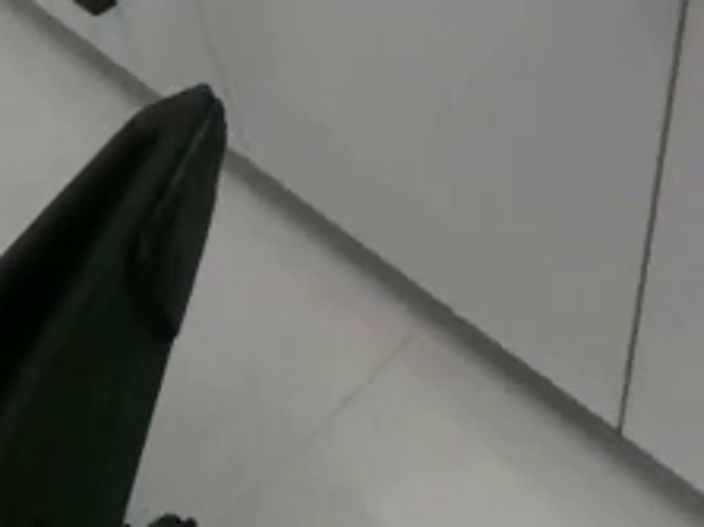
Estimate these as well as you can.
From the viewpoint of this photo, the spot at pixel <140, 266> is 4.1 in away.
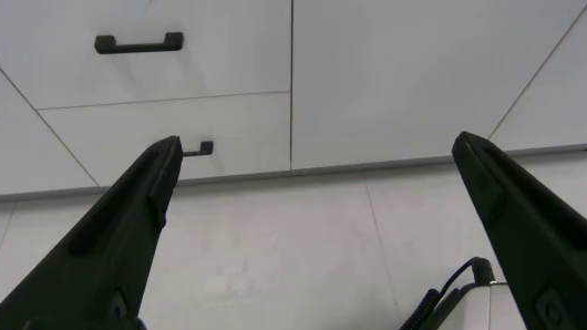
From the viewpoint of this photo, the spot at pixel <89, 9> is 16.4 in away.
